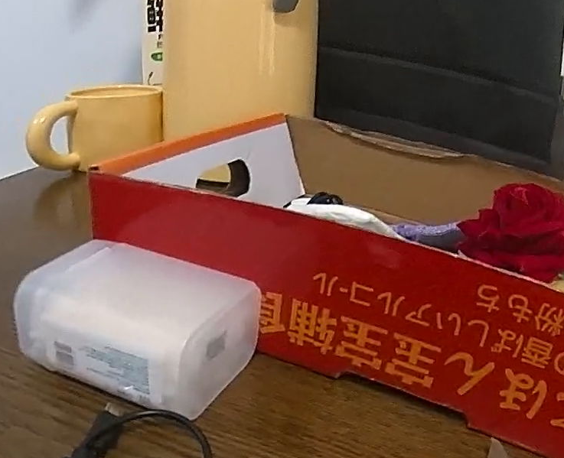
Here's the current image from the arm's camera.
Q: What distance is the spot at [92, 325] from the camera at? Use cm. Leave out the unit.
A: 19.7
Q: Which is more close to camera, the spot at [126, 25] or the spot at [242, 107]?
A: spot at [242, 107]
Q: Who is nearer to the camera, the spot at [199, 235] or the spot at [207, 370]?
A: spot at [207, 370]
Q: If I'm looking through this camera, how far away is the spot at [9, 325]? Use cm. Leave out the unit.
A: 25.4
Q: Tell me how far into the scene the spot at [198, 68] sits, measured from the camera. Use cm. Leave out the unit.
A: 47.2
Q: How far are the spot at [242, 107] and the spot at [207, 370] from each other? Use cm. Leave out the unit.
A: 31.5
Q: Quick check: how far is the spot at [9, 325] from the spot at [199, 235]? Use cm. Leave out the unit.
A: 10.8
